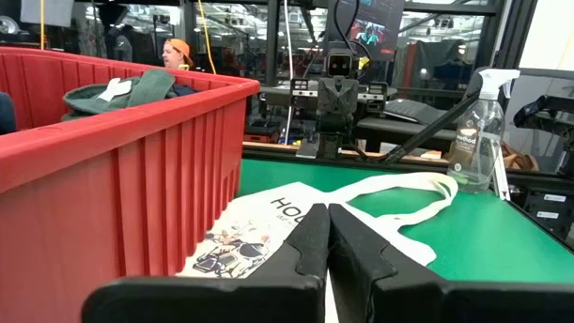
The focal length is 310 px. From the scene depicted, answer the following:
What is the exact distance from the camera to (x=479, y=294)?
0.033 metres

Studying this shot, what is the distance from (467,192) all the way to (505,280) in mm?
310

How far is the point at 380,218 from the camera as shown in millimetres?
506

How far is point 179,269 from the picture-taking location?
34.4 cm

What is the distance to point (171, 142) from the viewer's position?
26.5 centimetres

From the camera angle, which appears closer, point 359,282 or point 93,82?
point 359,282

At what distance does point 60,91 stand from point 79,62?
6.5 cm

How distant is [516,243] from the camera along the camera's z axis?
1.487ft

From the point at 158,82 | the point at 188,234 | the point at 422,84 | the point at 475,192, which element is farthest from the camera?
the point at 422,84

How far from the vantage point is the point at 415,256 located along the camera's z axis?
1.345ft

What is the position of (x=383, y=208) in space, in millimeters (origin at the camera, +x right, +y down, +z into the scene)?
(179, 88, 558)

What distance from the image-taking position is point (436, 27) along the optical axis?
3.532 m

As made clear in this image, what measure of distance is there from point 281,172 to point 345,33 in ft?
2.475

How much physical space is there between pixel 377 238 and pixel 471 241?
0.468 m

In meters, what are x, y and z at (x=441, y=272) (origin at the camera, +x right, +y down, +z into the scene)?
(0.198, 0.143, 0.383)

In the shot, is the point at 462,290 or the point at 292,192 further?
the point at 292,192

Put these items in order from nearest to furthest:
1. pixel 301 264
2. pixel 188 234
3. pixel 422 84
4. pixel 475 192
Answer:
pixel 301 264, pixel 188 234, pixel 475 192, pixel 422 84

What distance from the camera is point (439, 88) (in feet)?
12.327

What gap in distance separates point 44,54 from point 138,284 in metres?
0.697

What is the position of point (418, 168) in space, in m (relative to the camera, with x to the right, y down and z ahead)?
(0.333, 0.018, 0.761)

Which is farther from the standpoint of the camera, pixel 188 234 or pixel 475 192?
pixel 475 192

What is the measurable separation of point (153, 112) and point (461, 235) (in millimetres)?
473

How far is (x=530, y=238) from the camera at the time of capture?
468 mm
